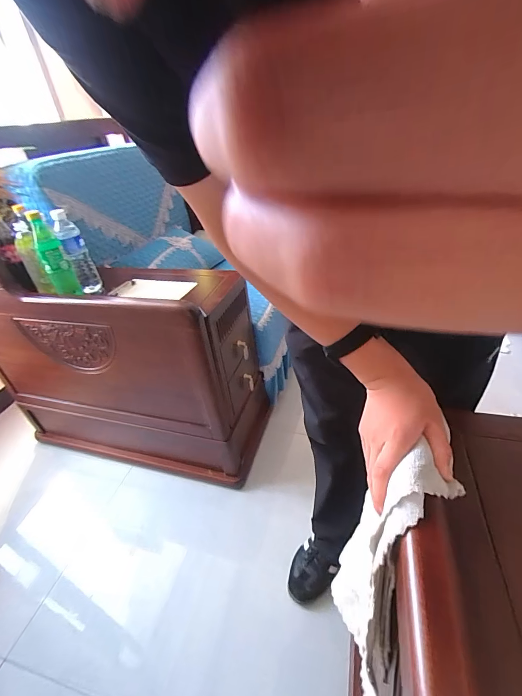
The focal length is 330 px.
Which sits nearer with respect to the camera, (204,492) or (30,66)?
(204,492)

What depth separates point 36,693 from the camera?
80.5 centimetres

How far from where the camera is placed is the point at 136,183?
1399 millimetres

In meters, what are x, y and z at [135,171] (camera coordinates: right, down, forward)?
(-0.532, -0.751, 1.407)

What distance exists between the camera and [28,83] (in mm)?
1421

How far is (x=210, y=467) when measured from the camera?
117.1 cm

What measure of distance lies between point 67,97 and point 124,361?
1560 millimetres

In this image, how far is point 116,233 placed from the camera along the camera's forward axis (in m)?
1.286

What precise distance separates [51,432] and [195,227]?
1174 mm

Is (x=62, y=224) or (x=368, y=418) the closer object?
(x=368, y=418)

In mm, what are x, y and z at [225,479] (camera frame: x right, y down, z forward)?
(-121, 443, 1120)

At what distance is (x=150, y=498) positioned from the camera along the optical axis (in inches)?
48.71

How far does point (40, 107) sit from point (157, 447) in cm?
155.6

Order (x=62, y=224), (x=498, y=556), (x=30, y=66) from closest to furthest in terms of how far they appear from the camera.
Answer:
(x=498, y=556)
(x=62, y=224)
(x=30, y=66)

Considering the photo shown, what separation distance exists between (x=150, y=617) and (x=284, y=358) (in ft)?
6.223

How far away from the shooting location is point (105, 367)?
96.2 cm

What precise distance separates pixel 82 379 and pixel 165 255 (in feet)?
1.875

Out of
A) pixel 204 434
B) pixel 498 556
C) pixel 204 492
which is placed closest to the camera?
pixel 498 556

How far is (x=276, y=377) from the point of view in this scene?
128.7 centimetres

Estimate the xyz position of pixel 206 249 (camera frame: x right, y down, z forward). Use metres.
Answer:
(-0.249, -0.445, 1.501)

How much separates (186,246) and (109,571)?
1.961 meters

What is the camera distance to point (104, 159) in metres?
1.273
